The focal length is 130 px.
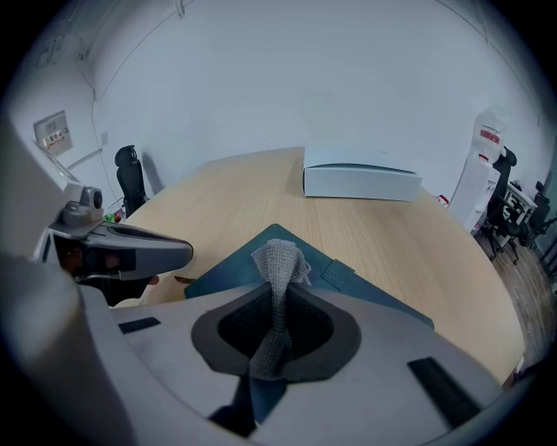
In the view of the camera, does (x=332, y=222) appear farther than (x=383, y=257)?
Yes

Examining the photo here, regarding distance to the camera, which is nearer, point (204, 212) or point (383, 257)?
point (383, 257)

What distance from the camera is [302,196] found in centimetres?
27.5

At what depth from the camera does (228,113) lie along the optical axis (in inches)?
27.88

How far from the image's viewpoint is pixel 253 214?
0.811 feet

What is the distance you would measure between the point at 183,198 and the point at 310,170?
16.06 inches

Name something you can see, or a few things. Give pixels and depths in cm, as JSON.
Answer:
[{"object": "grey cloth", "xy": [279, 260], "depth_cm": 10.8}, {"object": "teal notebook", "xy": [375, 295], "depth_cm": 9.1}]

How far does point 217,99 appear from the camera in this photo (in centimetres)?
65.3

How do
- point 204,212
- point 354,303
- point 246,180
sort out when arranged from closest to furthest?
point 354,303 → point 204,212 → point 246,180

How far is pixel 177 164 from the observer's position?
3.290 ft

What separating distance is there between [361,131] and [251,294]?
3.214 feet

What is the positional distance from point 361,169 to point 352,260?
0.158m

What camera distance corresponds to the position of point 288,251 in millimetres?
111

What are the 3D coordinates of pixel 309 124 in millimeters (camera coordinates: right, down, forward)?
(180, -564, 696)

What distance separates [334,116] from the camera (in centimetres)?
64.1

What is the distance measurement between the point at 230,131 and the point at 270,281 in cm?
98.9

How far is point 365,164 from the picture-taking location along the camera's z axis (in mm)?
200

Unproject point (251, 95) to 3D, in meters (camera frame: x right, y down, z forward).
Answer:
(-0.169, -0.741, 0.626)
